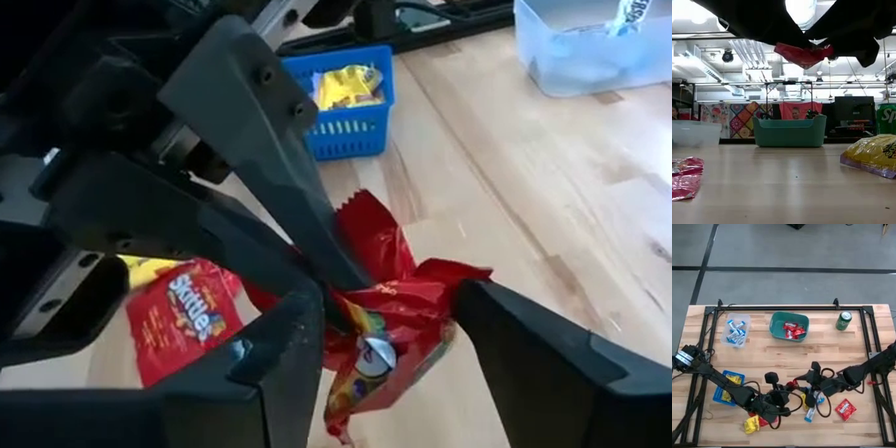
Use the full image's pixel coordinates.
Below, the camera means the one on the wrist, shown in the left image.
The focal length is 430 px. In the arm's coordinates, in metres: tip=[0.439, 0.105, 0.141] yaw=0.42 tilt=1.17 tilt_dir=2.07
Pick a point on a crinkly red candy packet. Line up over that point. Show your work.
Crinkly red candy packet: at (392, 318)
Where the gripper would land: (410, 302)
Offset right in the picture ≈ -0.005 m
Offset up in the picture ≈ -0.004 m
Picture right, in the arm's axes = (cos(yaw), sin(yaw)) = (cos(0.42), sin(0.42)) = (0.913, 0.408)
Picture up, in the arm's axes = (-sin(yaw), cos(yaw)) = (-0.408, 0.913)
Move = offset right × picture right + offset up × picture up = -0.005 × (0.913, 0.408) + (-0.004) × (-0.408, 0.913) = (-0.003, -0.006) m
Goal = tip + move = (0.439, 0.105) + (-0.003, -0.006) = (0.436, 0.099) m
Distance to move = √((-0.003)² + (-0.006)²) = 0.007 m
Lined up before moving (within 0.02 m)? 0.007 < 0.02, so yes
